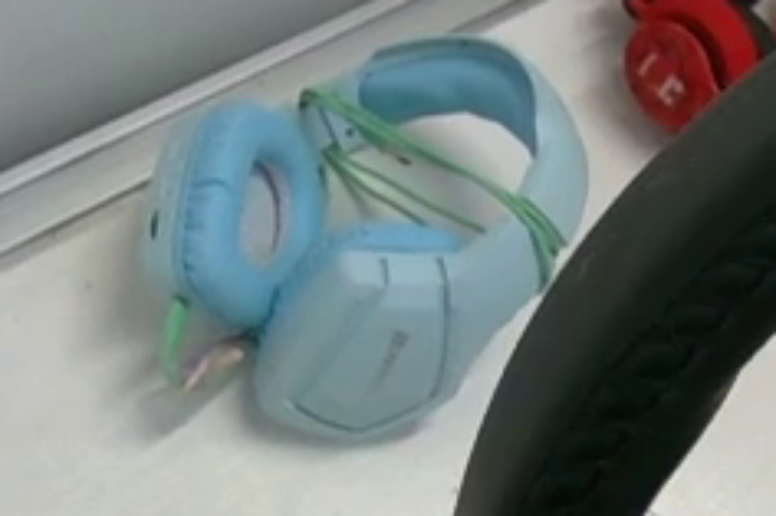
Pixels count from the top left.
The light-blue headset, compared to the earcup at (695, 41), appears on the left side in the image.
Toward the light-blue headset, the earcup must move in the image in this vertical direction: down.
